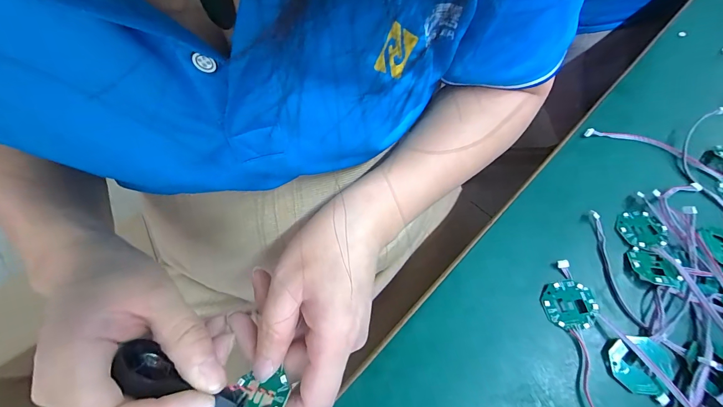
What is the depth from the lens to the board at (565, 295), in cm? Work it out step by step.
Edge pixels: (557, 261), (597, 312)
Actual size across the view ~ 4.7 cm
Apparent size = sqrt((597 - 557)**2 + (312 - 261)**2) = 65 px
Focal length ~ 330 px
Depth = focal length * actual size / apparent size = 330 * 4.7 / 65 = 23.9 cm
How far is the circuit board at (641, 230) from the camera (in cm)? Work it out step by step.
Edge pixels: (616, 230), (667, 230)
Actual size across the view ~ 4.1 cm
Apparent size = 667 - 616 = 51 px
Depth = focal length * actual size / apparent size = 330 * 4.1 / 51 = 26.5 cm
